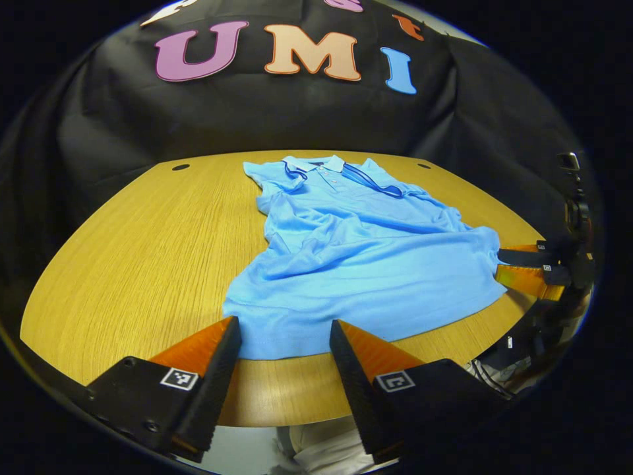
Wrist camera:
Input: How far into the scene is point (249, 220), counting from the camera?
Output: 0.274 m
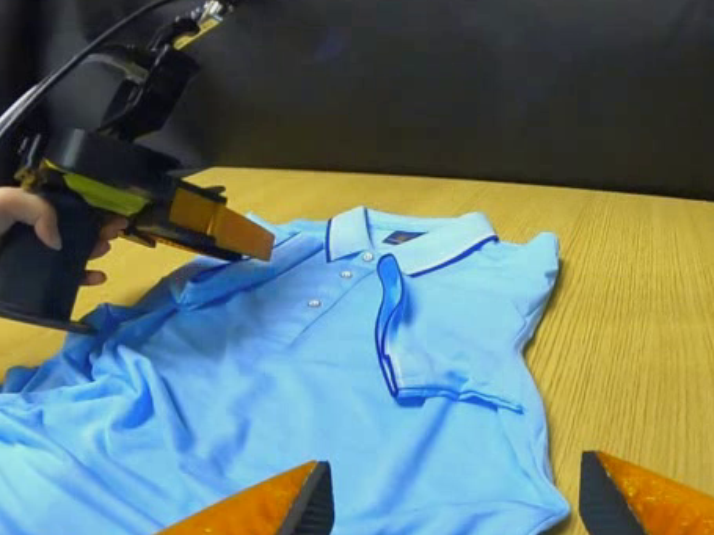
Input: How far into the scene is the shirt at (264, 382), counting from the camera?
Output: 0.306 m
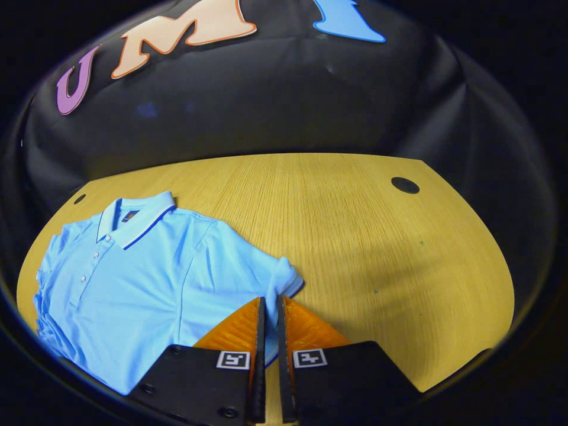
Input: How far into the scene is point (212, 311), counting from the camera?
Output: 0.138 m
